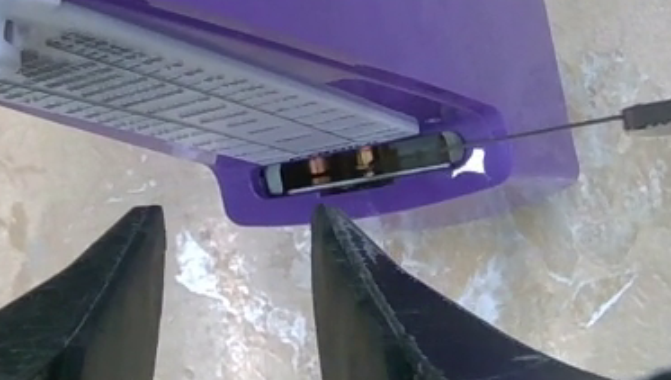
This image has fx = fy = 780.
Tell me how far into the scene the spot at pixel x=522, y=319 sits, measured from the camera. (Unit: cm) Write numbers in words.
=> twenty-seven centimetres
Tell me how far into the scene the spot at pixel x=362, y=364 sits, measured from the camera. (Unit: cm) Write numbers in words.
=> nine centimetres
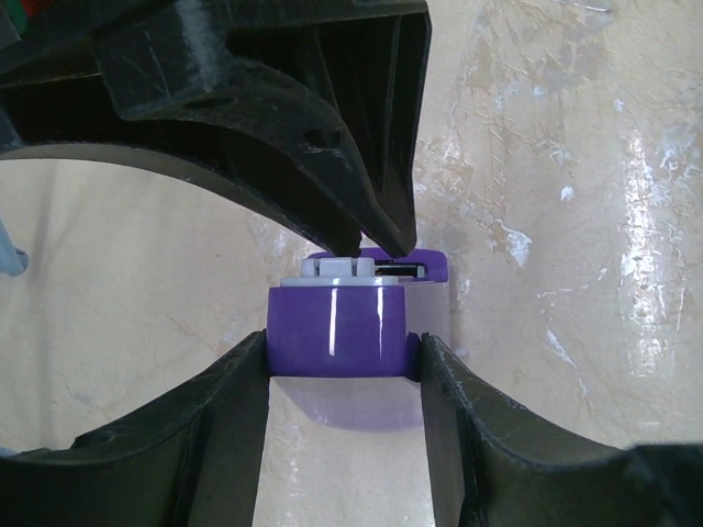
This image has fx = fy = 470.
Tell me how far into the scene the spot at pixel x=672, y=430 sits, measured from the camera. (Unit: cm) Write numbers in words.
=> twenty-seven centimetres
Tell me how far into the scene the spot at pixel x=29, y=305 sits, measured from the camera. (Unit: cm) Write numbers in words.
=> forty centimetres
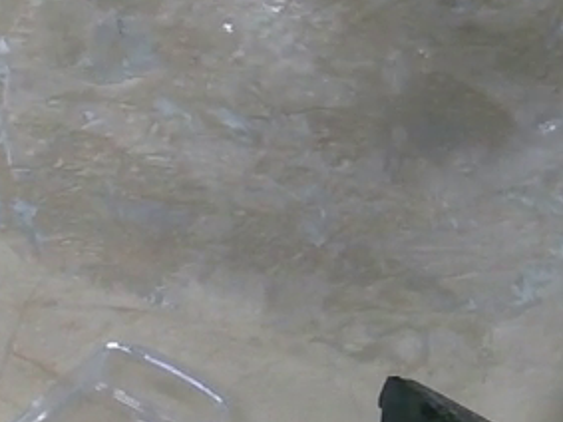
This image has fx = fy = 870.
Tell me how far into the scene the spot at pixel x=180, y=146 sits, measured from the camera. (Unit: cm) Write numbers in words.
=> eighteen centimetres
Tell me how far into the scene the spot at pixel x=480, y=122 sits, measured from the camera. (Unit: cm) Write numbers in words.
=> seventeen centimetres
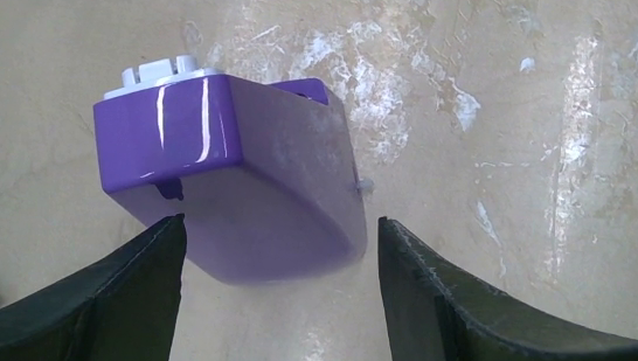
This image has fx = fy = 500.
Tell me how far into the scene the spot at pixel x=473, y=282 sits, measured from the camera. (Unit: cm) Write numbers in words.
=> ten centimetres
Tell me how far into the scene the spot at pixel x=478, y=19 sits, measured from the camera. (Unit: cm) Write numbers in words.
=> thirty-two centimetres
